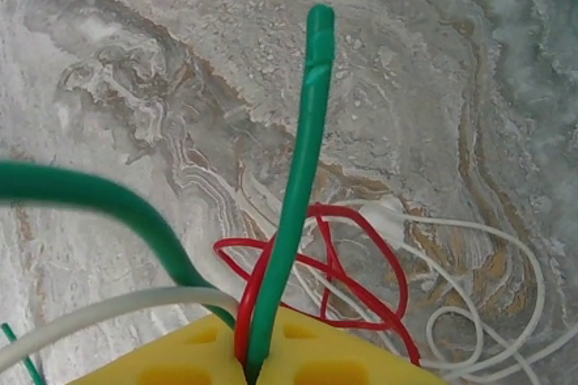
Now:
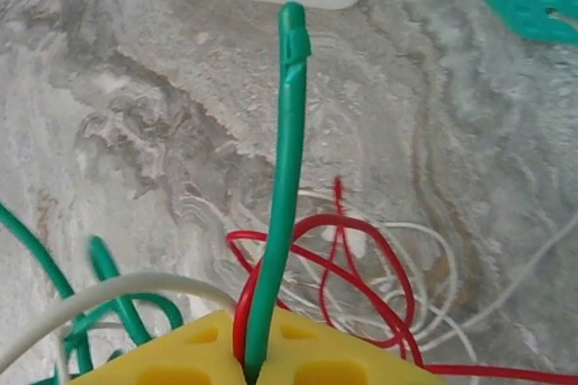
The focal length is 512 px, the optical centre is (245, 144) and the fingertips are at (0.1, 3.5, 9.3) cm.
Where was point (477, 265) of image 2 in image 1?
[537, 267]
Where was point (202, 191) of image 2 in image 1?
[207, 161]
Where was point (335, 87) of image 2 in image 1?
[368, 53]
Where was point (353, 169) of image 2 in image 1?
[389, 148]
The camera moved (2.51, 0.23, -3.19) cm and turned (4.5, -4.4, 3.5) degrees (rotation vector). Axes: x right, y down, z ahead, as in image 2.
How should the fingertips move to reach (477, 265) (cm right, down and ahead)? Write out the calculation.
Same point in image 1: (537, 267)
Lens distortion: small
Without the rotation = (537, 267) rotated by (-4.5, 4.4, -3.5) degrees = (608, 297)
Shift in x = 608 - 477 = 131 px
Pixels from centre = 608 - 245 = 363 px
Depth = (focal length × move right - pixels from centre × move ahead) / shift = (512 × 2.51 - 363 × (-3.19)) / 131 = (1285.12 - (-1157.97)) / 131 = 2443.09 / 131 = 18.6 cm
Right of the camera = (x - centre x) × depth / focal length = (477 - 245) × 18.6 / 512 = 8.4 cm
Down from the camera = (y - centre y) × depth / focal length = (265 - 144) × 18.6 / 512 = 4.4 cm
From the fingertips = (right, down, depth) - fingertips = (8.4, 4.4, 18.6) - (0.1, 3.5, 9.3) = (8.3, 0.9, 9.3) cm
Between the fingers? no
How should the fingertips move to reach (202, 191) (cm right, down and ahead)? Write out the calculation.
Same point in image 1: (207, 161)
Lens distortion: small
Without the rotation = (207, 161) rotated by (-4.5, 4.4, -3.5) degrees = (249, 202)
Shift in x = 249 - 202 = 47 px
Pixels from centre = 249 - 245 = 4 px
Depth = (focal length × move right - pixels from centre × move ahead) / shift = (512 × 2.51 - 4 × (-3.19)) / 47 = (1285.12 - (-12.76)) / 47 = 1297.88 / 47 = 27.6 cm
Right of the camera = (x - centre x) × depth / focal length = (202 - 245) × 27.6 / 512 = -2.3 cm
Down from the camera = (y - centre y) × depth / focal length = (191 - 144) × 27.6 / 512 = 2.5 cm
From the fingertips = (right, down, depth) - fingertips = (-2.3, 2.5, 27.6) - (0.1, 3.5, 9.3) = (-2.4, -1.0, 18.3) cm
Between the fingers? no
